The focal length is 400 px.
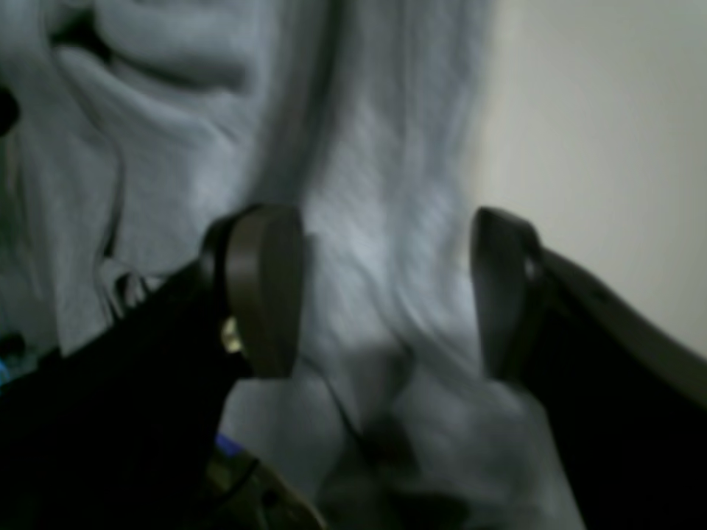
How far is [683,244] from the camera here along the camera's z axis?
7.3 cm

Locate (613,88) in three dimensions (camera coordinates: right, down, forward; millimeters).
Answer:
(51, -35, 75)

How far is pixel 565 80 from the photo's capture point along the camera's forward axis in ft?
0.266

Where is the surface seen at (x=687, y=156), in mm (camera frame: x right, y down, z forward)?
(62, -20, 69)

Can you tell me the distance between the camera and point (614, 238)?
0.262 feet

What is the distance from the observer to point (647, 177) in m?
0.074

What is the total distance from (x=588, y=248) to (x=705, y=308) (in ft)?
0.080

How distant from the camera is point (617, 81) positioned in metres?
0.075

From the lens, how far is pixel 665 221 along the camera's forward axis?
7.3cm

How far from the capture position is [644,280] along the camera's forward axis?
0.258 feet

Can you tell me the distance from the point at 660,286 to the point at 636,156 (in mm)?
27

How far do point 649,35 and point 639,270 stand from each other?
0.045 meters

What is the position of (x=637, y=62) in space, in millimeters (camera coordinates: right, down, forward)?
(54, -38, 72)

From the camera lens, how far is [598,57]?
0.076m

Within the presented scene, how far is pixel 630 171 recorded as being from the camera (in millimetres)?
76

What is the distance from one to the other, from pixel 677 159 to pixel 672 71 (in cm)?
1.6
